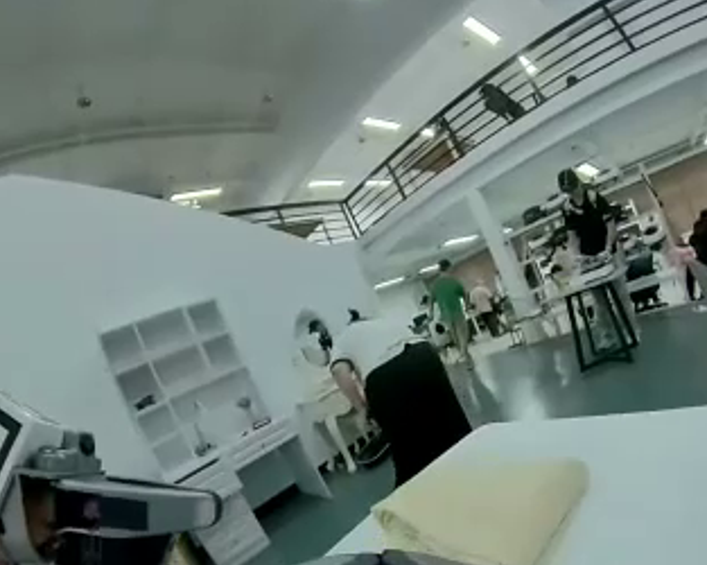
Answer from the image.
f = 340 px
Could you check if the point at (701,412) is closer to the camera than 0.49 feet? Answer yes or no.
no

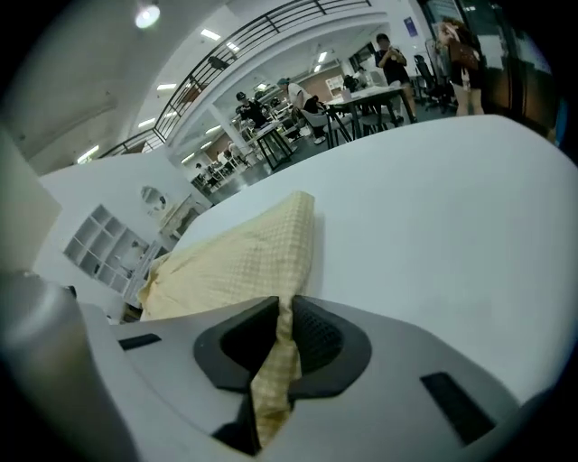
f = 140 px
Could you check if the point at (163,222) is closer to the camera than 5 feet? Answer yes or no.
no

